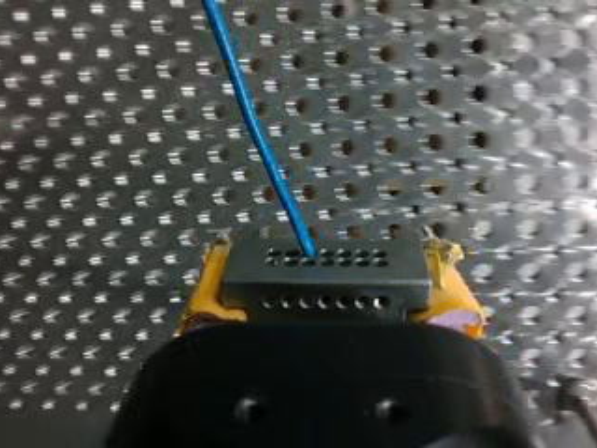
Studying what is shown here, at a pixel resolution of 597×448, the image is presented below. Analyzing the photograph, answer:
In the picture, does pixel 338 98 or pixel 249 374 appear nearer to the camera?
pixel 249 374

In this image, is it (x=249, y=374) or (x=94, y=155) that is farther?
(x=94, y=155)

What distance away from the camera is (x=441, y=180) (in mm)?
264

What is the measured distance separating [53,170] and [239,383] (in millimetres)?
248

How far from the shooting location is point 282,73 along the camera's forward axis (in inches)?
10.35

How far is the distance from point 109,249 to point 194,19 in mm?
121

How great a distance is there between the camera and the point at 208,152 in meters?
0.275

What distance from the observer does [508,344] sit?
0.881ft

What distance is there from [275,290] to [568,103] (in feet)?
0.639

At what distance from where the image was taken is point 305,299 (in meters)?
0.116

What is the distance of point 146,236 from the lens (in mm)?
289

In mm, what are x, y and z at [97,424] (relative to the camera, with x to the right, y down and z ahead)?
(-110, 111, 315)

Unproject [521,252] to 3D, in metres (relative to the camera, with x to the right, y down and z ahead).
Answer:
(0.106, 0.014, 0.262)

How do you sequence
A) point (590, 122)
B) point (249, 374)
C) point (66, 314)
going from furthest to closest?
point (66, 314) → point (590, 122) → point (249, 374)

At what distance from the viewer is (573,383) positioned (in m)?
0.264

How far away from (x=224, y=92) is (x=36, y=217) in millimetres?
119

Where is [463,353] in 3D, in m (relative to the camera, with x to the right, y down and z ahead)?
(0.024, 0.019, 0.081)

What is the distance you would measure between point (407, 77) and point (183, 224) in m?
0.129

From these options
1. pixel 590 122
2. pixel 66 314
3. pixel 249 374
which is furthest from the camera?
pixel 66 314

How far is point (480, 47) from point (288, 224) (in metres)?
0.120

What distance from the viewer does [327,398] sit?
0.242 ft

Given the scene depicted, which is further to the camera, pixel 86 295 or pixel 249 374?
pixel 86 295

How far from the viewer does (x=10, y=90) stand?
290 millimetres
